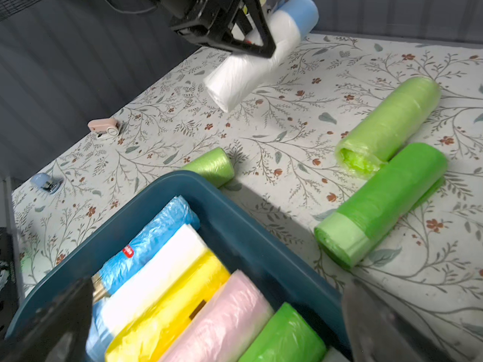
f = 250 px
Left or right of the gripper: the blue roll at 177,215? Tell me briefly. Should be left.
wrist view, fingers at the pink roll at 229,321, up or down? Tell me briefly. Down.
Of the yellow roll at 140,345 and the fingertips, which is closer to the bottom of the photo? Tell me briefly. The yellow roll at 140,345 is closer to the bottom edge than the fingertips.
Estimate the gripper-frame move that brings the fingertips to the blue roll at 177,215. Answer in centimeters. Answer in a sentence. Measured from the fingertips in the gripper frame, the blue roll at 177,215 lies 5.3 centimeters to the left, 11.1 centimeters down and 17.3 centimeters forward.
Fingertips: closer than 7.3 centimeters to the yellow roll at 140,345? no
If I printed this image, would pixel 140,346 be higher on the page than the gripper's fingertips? No.
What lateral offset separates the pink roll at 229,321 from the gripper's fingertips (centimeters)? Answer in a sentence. My estimate is 0.7 centimeters to the right.
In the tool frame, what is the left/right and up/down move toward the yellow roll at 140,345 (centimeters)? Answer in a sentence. It's 7.1 centimeters to the left and 15.3 centimeters down.
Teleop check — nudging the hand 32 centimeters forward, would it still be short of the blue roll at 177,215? no
